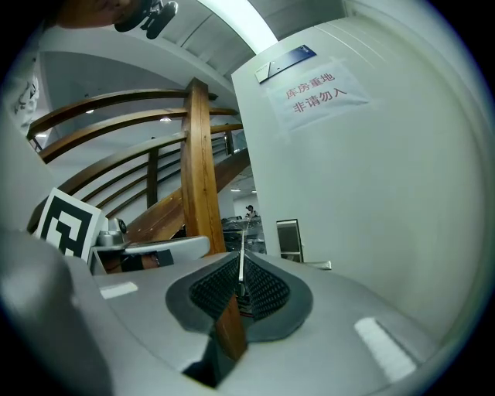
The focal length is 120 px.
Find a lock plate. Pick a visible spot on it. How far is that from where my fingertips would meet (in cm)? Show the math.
Where the fingertips would meet: at (239, 251), depth: about 10.7 cm
Lock plate: at (288, 240), depth: about 34.8 cm
Forward = object depth - fingertip depth = 34.8 - 10.7 = 24.1 cm
Right of the fingertips: about 14.0 cm
Down from the fingertips: about 8.6 cm
Straight-line distance = sqrt(forward^2 + right^2 + down^2) = sqrt(24.1^2 + 14.0^2 + 8.6^2) = 29.2 cm
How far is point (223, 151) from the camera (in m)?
2.911
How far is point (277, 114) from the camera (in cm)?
37.2
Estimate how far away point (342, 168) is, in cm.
26.4
